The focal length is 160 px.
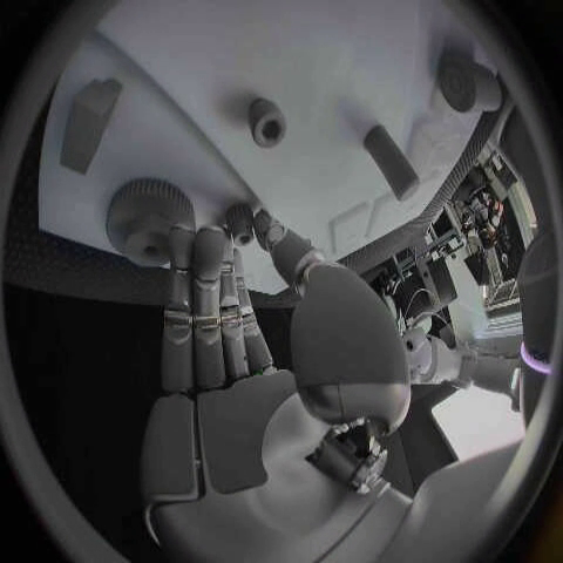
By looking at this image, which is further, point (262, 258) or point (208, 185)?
point (262, 258)

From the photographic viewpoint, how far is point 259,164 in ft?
0.242

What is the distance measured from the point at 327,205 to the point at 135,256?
0.522 feet

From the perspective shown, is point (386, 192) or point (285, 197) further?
point (386, 192)

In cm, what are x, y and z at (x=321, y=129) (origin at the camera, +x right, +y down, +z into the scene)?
(2.3, -6.2, 6.5)

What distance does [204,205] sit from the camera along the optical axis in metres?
0.096

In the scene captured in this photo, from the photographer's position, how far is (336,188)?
0.377ft

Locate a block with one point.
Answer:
(93, 117)

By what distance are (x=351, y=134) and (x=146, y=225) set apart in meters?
0.121

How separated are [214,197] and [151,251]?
51 millimetres

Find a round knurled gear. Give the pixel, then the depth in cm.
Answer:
(141, 216), 6.3 cm

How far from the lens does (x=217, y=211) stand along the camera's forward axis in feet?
0.347

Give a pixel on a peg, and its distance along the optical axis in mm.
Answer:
(391, 162), 63 mm

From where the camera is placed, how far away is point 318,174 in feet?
0.308

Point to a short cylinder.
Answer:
[266, 121]

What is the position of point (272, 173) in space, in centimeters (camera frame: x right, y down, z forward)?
(-0.2, -4.9, 8.1)

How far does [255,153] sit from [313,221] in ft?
0.333

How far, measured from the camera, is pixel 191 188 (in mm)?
81

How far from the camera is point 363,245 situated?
29.8 cm

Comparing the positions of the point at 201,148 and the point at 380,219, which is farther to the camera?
the point at 380,219

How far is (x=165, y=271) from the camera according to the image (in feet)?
0.476
